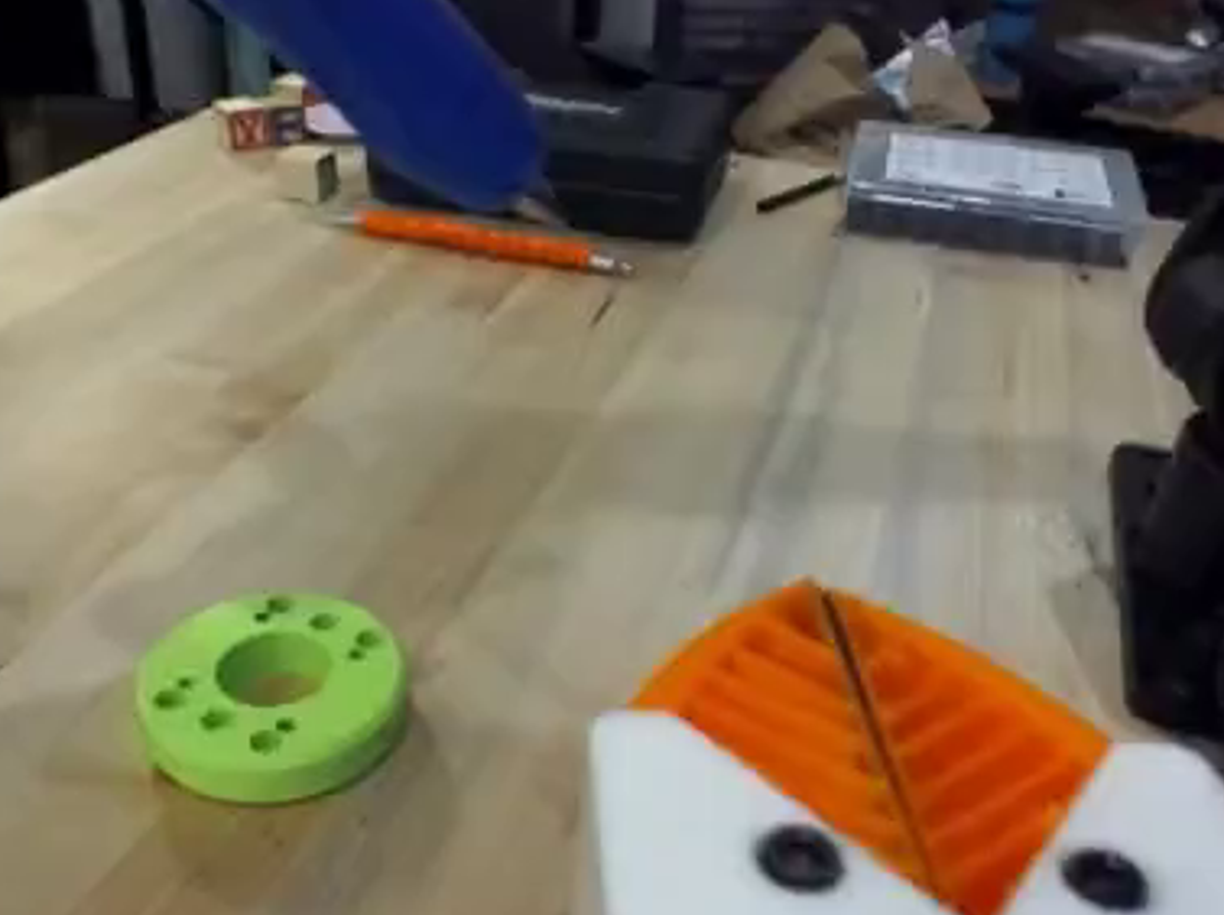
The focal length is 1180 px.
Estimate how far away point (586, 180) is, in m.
0.77
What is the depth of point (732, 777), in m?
0.13
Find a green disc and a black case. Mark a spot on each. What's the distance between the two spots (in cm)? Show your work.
Green disc: pixel (271, 683), depth: about 41.1 cm
Black case: pixel (637, 141), depth: about 77.6 cm
Offset in the image plane: about 35.5 cm
Depth offset = 77.6 - 41.1 = 36.5 cm
Distance = sqrt(offset in the image plane^2 + depth offset^2) = sqrt(35.5^2 + 36.5^2) = 50.9 cm
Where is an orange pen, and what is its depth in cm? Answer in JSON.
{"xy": [400, 225], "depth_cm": 75.7}
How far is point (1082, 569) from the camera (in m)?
0.50
